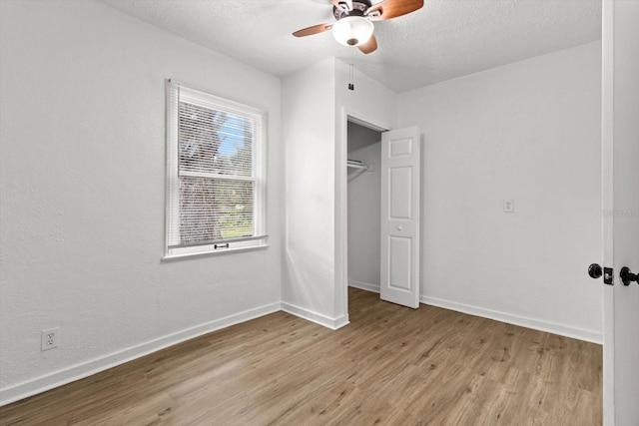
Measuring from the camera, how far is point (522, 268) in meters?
3.03

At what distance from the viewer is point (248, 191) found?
10.3ft

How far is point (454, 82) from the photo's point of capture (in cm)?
343

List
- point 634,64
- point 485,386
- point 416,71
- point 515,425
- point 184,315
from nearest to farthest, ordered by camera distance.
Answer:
point 634,64
point 515,425
point 485,386
point 184,315
point 416,71

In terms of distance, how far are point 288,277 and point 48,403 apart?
2.05 m

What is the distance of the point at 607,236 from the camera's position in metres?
1.10

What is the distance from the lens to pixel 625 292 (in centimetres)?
111

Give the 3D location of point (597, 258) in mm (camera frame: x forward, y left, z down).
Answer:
(2646, -2388, 394)

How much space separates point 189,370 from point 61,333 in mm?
847

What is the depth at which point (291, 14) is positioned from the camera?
7.45 ft

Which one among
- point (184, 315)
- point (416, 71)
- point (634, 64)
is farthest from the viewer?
point (416, 71)

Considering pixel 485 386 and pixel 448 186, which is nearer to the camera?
pixel 485 386

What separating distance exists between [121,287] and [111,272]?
135mm

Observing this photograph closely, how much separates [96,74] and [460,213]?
138 inches

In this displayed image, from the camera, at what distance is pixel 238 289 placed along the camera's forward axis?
304cm

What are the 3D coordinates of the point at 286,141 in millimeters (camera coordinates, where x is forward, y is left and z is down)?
(3391, 368, -791)

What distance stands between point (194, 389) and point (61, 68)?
7.39ft

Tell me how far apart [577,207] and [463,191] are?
981mm

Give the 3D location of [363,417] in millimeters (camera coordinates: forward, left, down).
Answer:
(1716, -247, 1139)

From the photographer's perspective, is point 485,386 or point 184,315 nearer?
point 485,386

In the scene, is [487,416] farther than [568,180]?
No

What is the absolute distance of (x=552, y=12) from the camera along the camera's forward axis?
2.23 m

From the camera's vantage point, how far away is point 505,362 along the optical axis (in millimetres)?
2307
